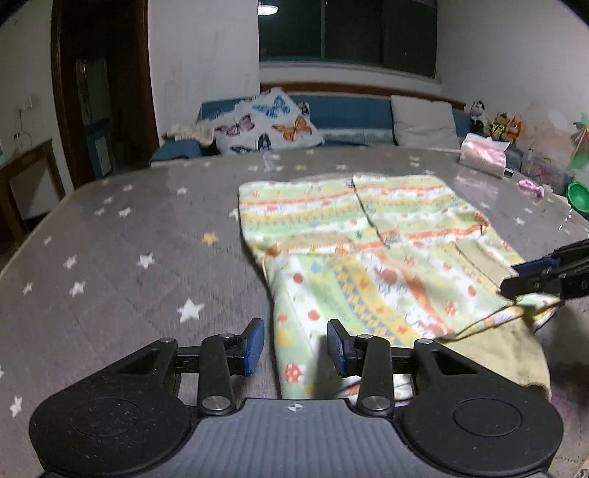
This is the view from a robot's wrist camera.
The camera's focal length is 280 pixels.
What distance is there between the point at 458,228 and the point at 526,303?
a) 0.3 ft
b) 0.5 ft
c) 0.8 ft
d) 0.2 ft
b)
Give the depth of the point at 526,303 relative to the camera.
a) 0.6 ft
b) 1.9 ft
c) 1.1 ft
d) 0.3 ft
a)
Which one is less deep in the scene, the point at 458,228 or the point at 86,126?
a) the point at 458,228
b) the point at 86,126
a)
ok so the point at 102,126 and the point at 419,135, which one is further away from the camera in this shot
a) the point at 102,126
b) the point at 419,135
a)
